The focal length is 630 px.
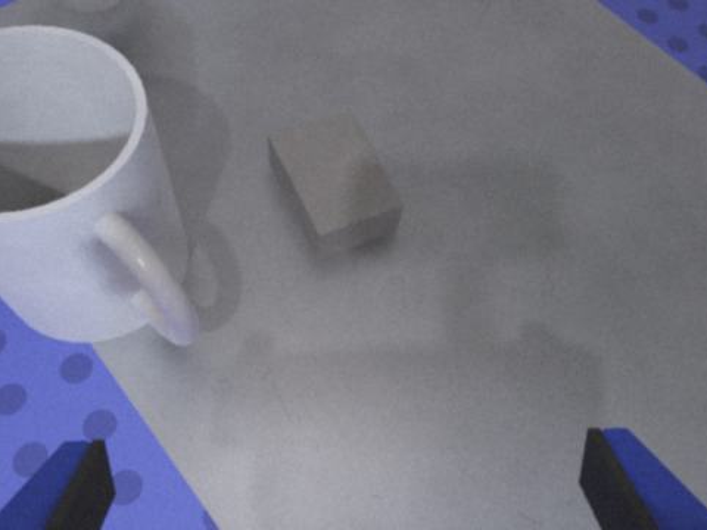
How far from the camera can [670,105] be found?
14.02 inches

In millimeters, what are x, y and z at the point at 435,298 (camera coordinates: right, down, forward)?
(37, 15, 287)

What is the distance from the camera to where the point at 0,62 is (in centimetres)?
22.1

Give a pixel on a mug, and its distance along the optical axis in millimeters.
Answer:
(37, 150), 261 millimeters

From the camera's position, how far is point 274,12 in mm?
363

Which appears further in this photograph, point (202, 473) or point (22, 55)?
point (202, 473)

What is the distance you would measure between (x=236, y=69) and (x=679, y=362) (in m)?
0.262

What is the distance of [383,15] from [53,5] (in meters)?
0.185

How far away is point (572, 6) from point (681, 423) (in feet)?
0.836

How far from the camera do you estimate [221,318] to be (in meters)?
0.273

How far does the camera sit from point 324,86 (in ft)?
1.117

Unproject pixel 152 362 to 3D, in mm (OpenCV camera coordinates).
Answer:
(-83, 40, 261)

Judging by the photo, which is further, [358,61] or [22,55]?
[358,61]

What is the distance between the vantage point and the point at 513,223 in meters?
0.309

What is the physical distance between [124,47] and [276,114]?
9.2 cm

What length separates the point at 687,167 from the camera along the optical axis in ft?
1.102

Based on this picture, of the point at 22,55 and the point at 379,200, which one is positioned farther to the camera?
the point at 379,200

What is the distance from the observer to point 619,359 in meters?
0.280
